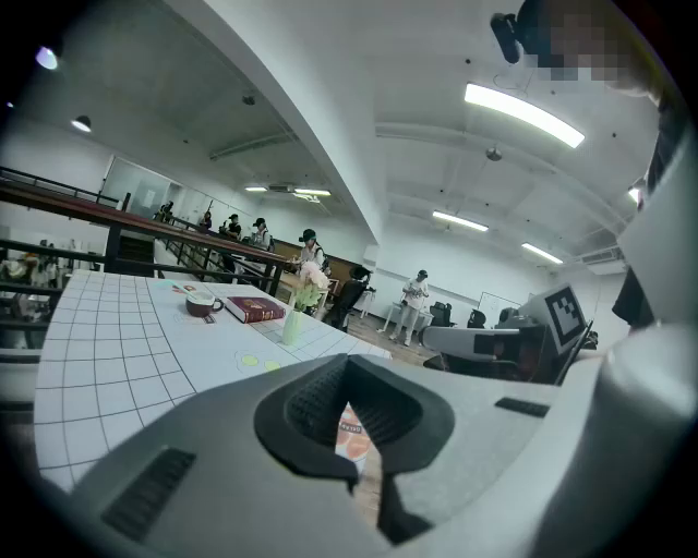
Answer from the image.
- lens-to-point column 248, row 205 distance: 16.6 ft.
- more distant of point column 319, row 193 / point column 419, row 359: Point column 319, row 193.
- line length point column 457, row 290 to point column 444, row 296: 1.4 ft.
